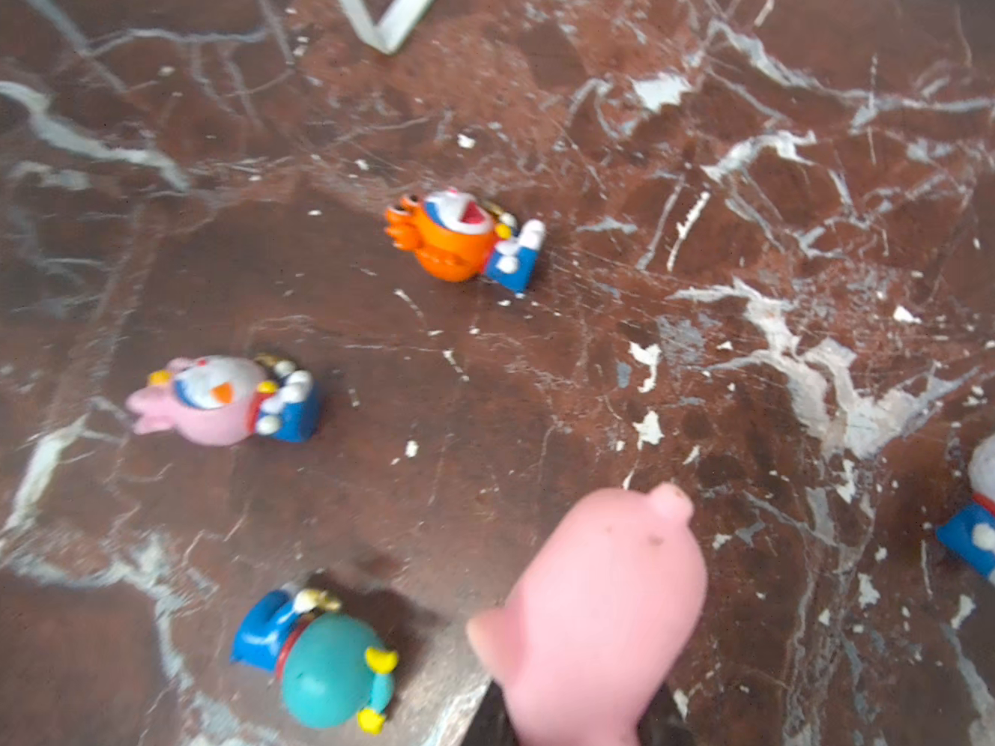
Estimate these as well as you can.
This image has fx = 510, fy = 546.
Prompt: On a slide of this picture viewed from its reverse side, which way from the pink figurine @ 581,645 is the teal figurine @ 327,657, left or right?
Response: right

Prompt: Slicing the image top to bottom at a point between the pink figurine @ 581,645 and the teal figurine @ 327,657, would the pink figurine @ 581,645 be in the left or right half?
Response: right

